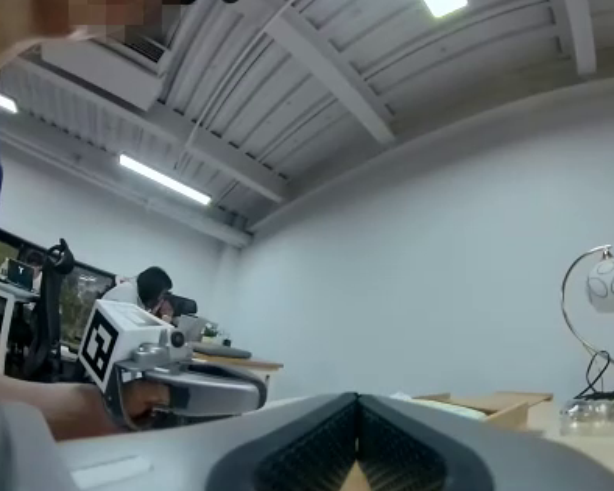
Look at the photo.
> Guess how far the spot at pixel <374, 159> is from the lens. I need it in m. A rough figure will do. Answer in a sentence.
From the viewpoint of this photo, the spot at pixel <374, 159> is 2.0 metres away.
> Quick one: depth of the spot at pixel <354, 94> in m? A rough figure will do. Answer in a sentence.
The photo places the spot at pixel <354, 94> at a depth of 1.7 metres.
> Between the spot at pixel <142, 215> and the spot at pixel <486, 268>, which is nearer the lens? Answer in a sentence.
Of the spot at pixel <486, 268> and the spot at pixel <142, 215>, the shallower in depth is the spot at pixel <486, 268>.
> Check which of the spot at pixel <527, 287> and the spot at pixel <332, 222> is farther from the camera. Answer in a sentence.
For the spot at pixel <527, 287> versus the spot at pixel <332, 222>, the deeper object is the spot at pixel <332, 222>.
